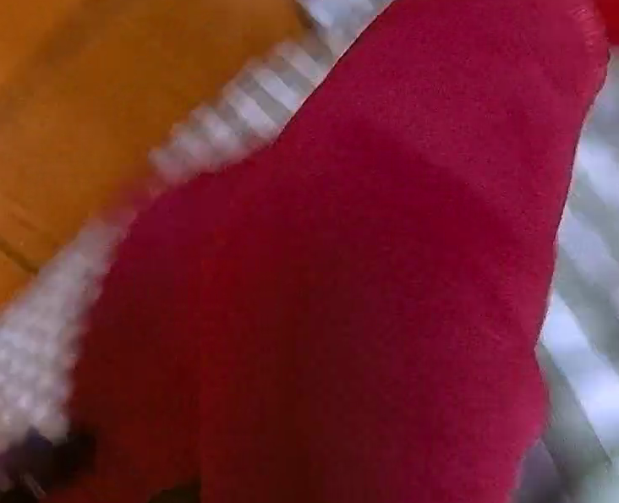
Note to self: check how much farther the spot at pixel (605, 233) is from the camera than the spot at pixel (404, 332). 86 millimeters more distance.
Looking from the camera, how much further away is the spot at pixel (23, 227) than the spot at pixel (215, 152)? It's 107 millimeters deeper.
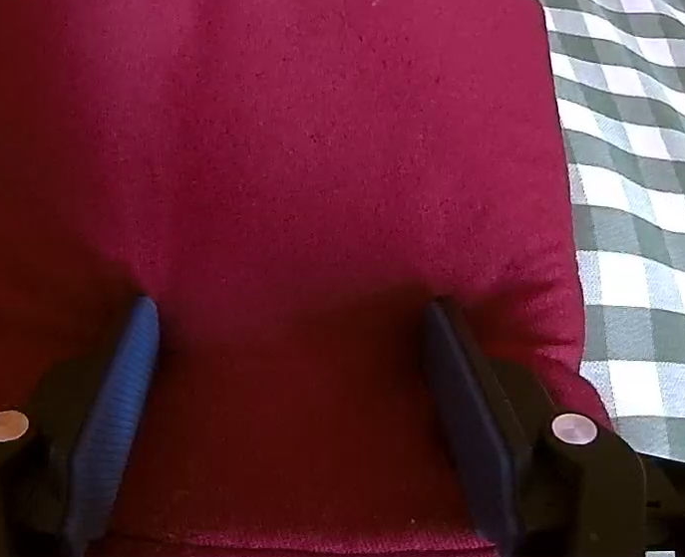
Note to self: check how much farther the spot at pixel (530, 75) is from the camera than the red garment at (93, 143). 27 millimeters more distance.
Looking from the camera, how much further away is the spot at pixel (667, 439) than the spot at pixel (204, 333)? It's 20 millimeters deeper.
